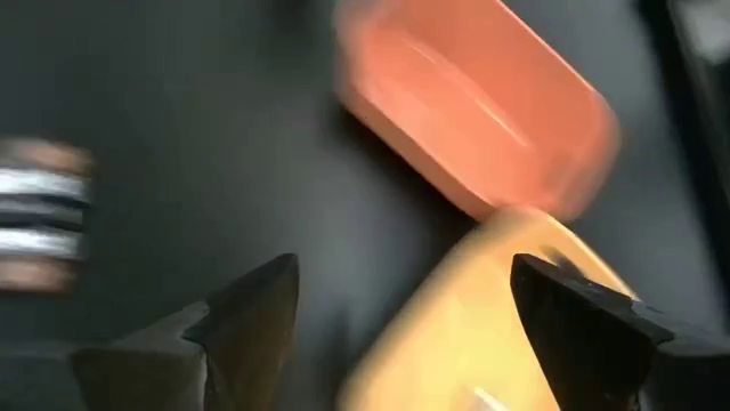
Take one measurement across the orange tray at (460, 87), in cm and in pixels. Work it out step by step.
Actual span ≈ 11.9 cm
Edge pixels: (410, 163), (530, 29)
Span in pixels = √((530 − 410)² + (163 − 29)²) = 180 px
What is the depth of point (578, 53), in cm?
34.2
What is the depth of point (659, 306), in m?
0.276
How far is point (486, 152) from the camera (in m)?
0.269
